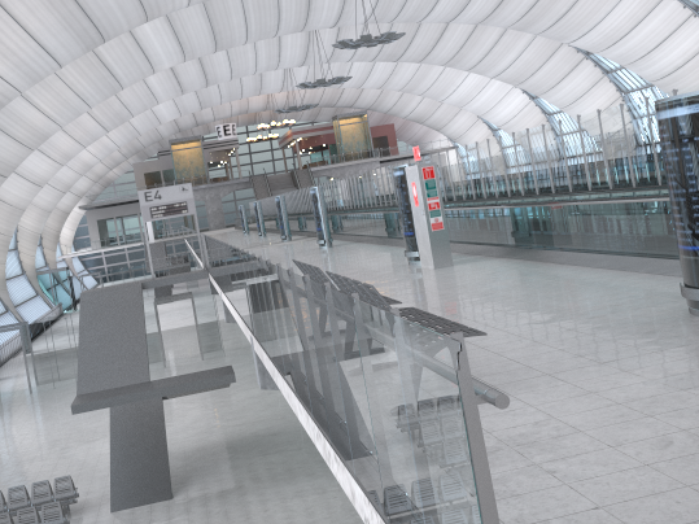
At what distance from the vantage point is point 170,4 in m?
49.8

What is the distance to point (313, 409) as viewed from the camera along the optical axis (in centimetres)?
807

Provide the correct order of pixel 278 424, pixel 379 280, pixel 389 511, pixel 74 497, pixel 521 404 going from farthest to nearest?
pixel 278 424 > pixel 74 497 > pixel 379 280 > pixel 521 404 > pixel 389 511

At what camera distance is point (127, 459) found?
30162 millimetres

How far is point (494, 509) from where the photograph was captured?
3.36m

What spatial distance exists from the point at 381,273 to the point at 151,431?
12.7 m

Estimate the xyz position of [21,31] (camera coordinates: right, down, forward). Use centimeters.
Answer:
(-1269, -896, 4522)

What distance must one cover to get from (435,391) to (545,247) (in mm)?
14106

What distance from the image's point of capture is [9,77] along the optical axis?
155 feet

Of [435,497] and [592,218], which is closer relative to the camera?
[435,497]

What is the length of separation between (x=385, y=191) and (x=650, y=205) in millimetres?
25076

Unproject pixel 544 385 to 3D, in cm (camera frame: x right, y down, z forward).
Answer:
(134, 85, 789)

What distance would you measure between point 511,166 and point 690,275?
14.2 m

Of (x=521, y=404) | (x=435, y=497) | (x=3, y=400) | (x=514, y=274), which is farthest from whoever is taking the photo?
(x=3, y=400)

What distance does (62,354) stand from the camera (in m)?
53.3

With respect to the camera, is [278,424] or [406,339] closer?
[406,339]

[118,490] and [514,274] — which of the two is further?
[118,490]

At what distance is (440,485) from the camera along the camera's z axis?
3913 millimetres

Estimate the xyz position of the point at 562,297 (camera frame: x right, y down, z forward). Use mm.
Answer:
(2350, 395, 12621)

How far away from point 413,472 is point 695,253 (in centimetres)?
575

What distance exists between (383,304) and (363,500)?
1830mm

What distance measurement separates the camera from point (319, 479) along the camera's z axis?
2753 centimetres

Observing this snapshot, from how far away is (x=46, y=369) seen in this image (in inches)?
2094
